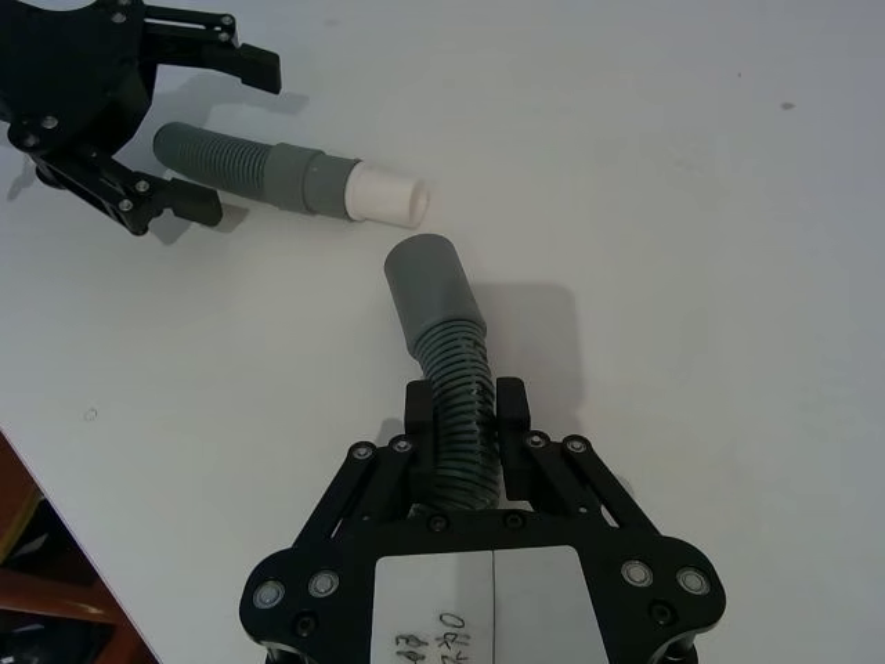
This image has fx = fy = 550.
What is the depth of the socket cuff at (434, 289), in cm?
18.1
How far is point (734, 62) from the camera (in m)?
0.231
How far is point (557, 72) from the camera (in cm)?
24.5
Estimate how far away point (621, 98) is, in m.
0.232
